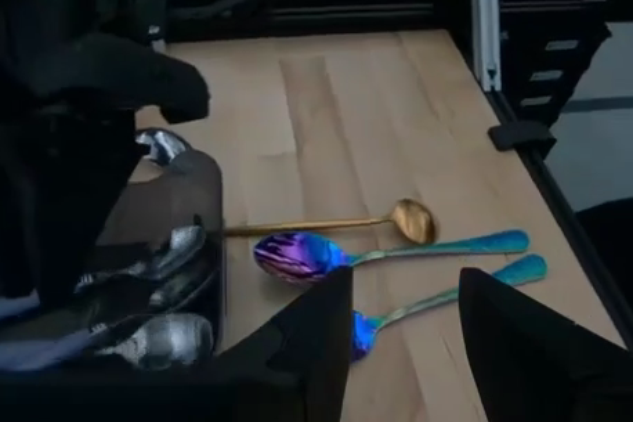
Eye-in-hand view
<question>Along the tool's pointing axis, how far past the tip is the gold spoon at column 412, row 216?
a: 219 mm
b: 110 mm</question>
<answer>a</answer>
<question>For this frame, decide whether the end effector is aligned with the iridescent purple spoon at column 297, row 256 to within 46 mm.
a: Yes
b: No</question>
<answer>b</answer>
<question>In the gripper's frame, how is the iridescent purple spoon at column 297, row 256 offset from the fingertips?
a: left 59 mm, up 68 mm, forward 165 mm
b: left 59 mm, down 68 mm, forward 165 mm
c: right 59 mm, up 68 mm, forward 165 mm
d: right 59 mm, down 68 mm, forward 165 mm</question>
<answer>b</answer>
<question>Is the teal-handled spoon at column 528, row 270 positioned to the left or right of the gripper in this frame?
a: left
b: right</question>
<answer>b</answer>
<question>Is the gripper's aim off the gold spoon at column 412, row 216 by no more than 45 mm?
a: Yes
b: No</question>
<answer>b</answer>
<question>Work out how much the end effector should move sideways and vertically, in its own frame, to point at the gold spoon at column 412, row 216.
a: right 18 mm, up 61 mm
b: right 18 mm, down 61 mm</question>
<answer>b</answer>
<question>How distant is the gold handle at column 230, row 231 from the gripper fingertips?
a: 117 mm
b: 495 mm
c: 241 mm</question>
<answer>c</answer>
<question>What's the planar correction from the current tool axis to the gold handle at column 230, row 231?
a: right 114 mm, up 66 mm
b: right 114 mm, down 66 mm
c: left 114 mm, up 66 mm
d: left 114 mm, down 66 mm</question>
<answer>d</answer>
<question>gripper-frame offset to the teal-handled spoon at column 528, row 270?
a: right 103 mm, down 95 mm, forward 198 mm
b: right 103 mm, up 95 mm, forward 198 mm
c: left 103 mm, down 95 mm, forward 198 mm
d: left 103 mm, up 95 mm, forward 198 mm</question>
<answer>a</answer>
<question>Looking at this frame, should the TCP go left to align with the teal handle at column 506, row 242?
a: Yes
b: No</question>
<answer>b</answer>
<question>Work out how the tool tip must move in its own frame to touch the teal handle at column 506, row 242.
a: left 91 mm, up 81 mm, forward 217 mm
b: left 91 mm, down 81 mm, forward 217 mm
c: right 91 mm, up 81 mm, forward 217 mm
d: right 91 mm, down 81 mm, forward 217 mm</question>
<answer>d</answer>
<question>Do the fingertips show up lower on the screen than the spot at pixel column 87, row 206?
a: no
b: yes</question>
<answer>b</answer>
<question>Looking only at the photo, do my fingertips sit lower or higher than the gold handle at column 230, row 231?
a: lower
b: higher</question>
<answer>a</answer>
